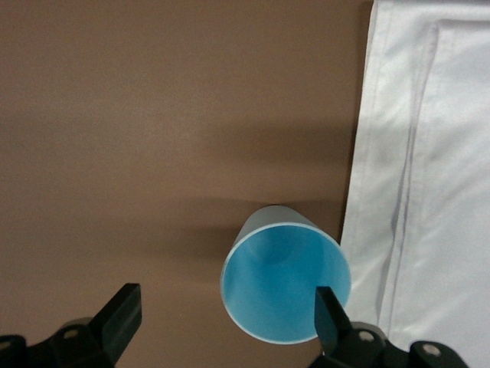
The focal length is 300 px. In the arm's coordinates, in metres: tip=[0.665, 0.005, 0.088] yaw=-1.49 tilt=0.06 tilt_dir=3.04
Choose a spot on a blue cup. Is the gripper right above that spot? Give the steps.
Blue cup: pixel (281, 257)
Spot straight below the gripper: (231, 280)
Error right in the picture ~ 0.038 m
Error up in the picture ~ -0.012 m, ignoring height (the point only appears above the landing spot because of the viewpoint)
Picture right, in the arm's axes = (cos(yaw), sin(yaw)) = (cos(-1.49), sin(-1.49)) = (0.081, -0.997)
Picture up, in the arm's axes = (-sin(yaw), cos(yaw)) = (0.997, 0.081)
Move = error right * picture right + error up * picture up = 0.038 * (0.081, -0.997) + (-0.012) * (0.997, 0.081) = (-0.009, -0.039) m
Target = tip + move = (0.665, 0.005) + (-0.009, -0.039) = (0.656, -0.034) m
Distance to move = sqrt((-0.009)**2 + (-0.039)**2) = 0.040 m
Lined up (within 0.02 m)? 0.040 >= 0.02, so no
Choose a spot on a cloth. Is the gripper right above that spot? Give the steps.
Cloth: pixel (416, 237)
Spot straight below the gripper: (231, 280)
Error right in the picture ~ 0.152 m
Error up in the picture ~ 0.004 m
Picture right, in the arm's axes = (cos(yaw), sin(yaw)) = (cos(-1.49), sin(-1.49)) = (0.081, -0.997)
Picture up, in the arm's axes = (-sin(yaw), cos(yaw)) = (0.997, 0.081)
Move = error right * picture right + error up * picture up = 0.152 * (0.081, -0.997) + 0.004 * (0.997, 0.081) = (0.016, -0.151) m
Target = tip + move = (0.665, 0.005) + (0.016, -0.151) = (0.681, -0.146) m
Distance to move = sqrt(0.016**2 + (-0.151)**2) = 0.152 m
Lined up (within 0.02 m)? 0.152 >= 0.02, so no
